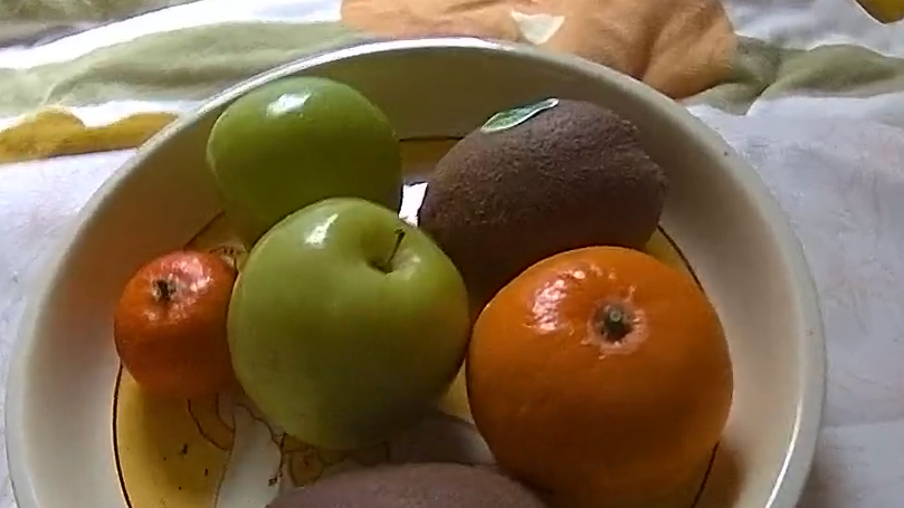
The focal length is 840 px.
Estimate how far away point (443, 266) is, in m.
0.183
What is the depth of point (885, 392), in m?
0.198
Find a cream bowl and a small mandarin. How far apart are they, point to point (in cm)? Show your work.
Cream bowl: at (40, 363), depth ≈ 20.6 cm
Small mandarin: at (173, 323), depth ≈ 20.2 cm
Offset across the image ≈ 3.9 cm
Depth offset = 20.6 − 20.2 = 0.4 cm
Total distance = √(offset across the image² + depth offset²) = √(3.9² + 0.4²) = 3.9 cm
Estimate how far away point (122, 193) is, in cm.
23.4
